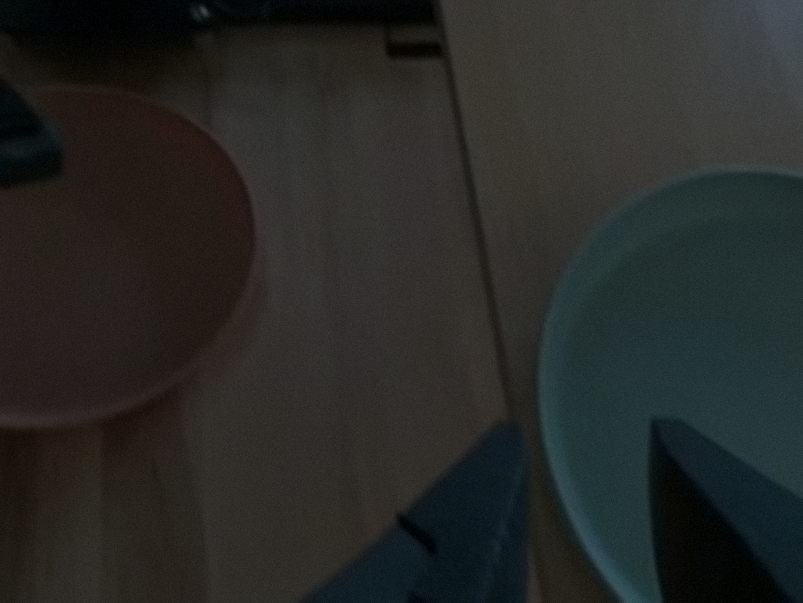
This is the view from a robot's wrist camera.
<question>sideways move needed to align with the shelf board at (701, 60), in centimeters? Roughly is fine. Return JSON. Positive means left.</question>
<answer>{"left_cm": -7}</answer>
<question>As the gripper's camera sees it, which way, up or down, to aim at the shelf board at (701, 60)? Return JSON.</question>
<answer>{"value": "up"}</answer>
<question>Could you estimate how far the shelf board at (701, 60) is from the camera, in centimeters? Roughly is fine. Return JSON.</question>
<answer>{"value_cm": 34}</answer>
